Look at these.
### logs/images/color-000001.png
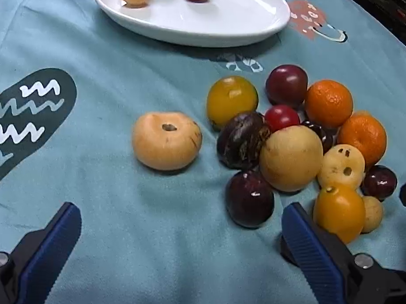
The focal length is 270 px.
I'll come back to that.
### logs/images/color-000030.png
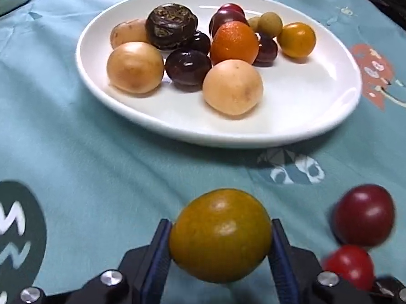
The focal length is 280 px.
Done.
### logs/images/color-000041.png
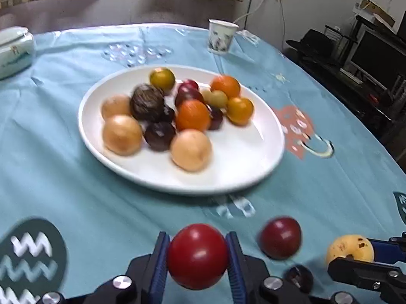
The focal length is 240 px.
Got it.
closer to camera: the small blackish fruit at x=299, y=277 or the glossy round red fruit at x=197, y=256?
The glossy round red fruit.
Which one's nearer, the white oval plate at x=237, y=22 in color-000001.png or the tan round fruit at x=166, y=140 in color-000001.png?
The tan round fruit.
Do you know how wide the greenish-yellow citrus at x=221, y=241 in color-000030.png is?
3.6 centimeters.
